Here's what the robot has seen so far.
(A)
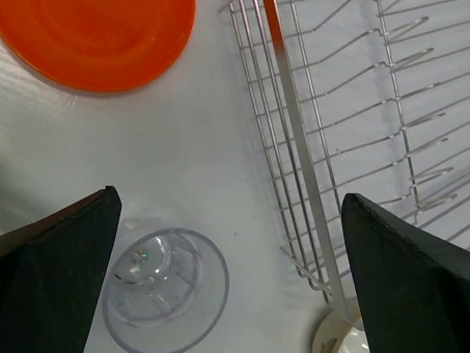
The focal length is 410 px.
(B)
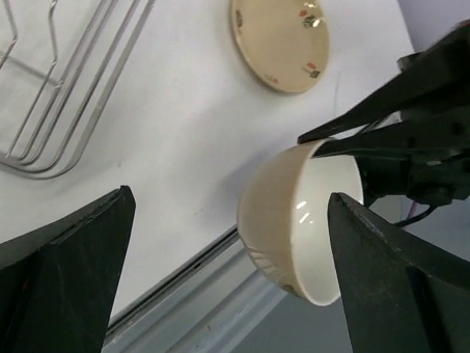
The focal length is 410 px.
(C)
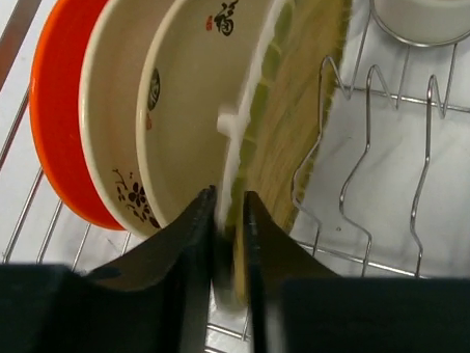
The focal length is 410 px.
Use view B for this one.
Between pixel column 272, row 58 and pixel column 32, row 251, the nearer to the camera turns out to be pixel column 32, row 251.
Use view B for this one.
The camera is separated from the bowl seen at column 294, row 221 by 24 centimetres.
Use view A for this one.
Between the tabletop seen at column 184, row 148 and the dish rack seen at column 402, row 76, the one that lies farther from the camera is the dish rack.
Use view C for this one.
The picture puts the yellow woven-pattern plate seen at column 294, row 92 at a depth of 18 centimetres.
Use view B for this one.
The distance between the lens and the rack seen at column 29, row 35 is 31 centimetres.
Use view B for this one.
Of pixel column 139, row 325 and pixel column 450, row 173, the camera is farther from pixel column 450, row 173.
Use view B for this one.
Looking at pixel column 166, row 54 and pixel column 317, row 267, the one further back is pixel column 166, row 54.
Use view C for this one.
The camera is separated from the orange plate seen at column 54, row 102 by 17 centimetres.
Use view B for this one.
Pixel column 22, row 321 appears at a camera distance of 8 centimetres.
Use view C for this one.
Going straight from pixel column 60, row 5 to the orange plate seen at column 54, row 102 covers 4 centimetres.
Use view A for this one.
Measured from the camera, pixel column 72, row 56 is 30 centimetres away.
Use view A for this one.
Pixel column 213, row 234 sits 37 centimetres from the camera.
